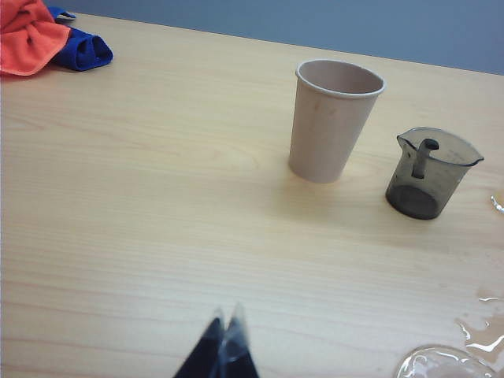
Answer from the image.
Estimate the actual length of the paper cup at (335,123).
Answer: about 11cm
